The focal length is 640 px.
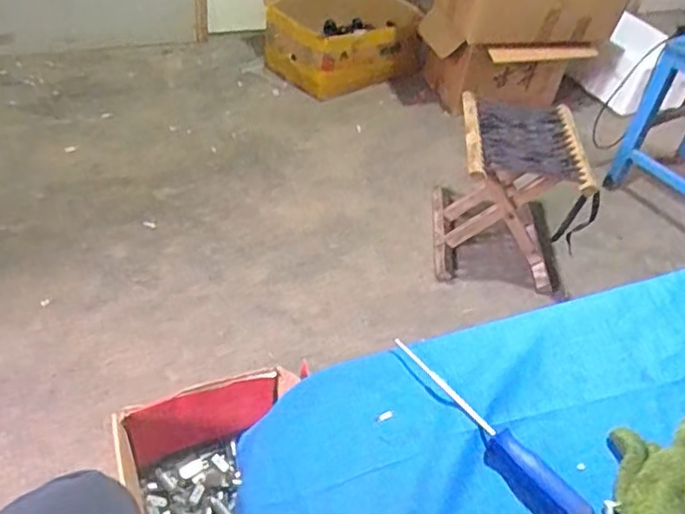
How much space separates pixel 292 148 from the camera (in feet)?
5.892

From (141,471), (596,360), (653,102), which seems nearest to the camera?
(596,360)

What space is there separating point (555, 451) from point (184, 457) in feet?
2.441

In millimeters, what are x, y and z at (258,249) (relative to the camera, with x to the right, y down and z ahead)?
(-195, -17, 1490)

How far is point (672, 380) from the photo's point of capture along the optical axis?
1.652ft

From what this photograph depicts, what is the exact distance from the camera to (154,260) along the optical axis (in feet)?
4.638

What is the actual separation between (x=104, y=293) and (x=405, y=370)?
1.006 metres

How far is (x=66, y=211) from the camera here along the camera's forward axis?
1.512 m

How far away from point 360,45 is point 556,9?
1.859 ft

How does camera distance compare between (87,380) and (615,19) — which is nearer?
(87,380)

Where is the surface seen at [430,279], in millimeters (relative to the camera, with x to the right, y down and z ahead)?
(199, 50, 1463)

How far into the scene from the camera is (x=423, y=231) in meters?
1.584

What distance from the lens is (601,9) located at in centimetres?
187.4

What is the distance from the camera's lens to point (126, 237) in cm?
145.3

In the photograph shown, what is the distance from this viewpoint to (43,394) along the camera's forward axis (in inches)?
44.88

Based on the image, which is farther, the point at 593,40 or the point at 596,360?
the point at 593,40

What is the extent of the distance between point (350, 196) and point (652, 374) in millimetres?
1221

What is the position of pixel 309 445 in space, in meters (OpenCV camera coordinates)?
(-0.022, 0.124, 0.425)

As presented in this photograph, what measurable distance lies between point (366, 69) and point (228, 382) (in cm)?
130.9

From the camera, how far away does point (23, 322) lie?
1.237m

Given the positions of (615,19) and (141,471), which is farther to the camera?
(615,19)

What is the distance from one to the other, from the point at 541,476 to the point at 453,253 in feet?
3.729

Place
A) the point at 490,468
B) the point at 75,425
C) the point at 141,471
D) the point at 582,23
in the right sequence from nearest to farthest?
1. the point at 490,468
2. the point at 141,471
3. the point at 75,425
4. the point at 582,23
